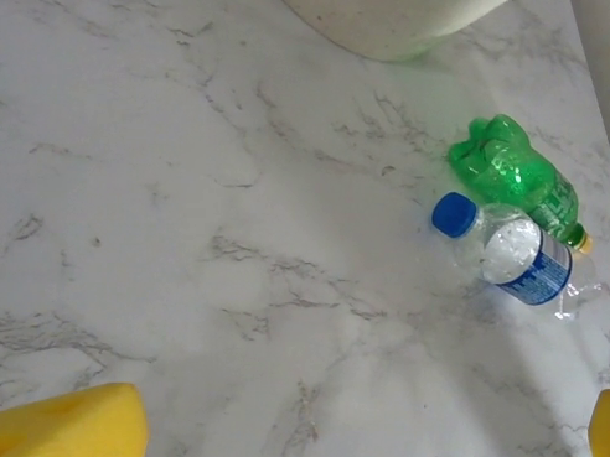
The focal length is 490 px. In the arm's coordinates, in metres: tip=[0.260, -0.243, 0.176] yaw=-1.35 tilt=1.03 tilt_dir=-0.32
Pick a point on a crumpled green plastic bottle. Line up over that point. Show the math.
Crumpled green plastic bottle: pixel (513, 174)
Going straight down, the gripper lands at: (132, 409)
Offset right in the image: about 0.236 m
Offset up in the image: about 0.177 m
Image right, in the arm's axes = (cos(yaw), sin(yaw)) = (cos(-1.35), sin(-1.35)) = (0.219, -0.976)
Image up, in the arm's axes = (-sin(yaw), cos(yaw)) = (0.976, 0.219)
Move = offset right * image right + offset up * image up = 0.236 * (0.219, -0.976) + 0.177 * (0.976, 0.219) = (0.224, -0.192) m
Target = tip + move = (0.260, -0.243) + (0.224, -0.192) = (0.484, -0.435) m
Distance to move = sqrt(0.224^2 + (-0.192)^2) = 0.295 m
Lined up before moving (within 0.02 m)? 0.295 >= 0.02, so no
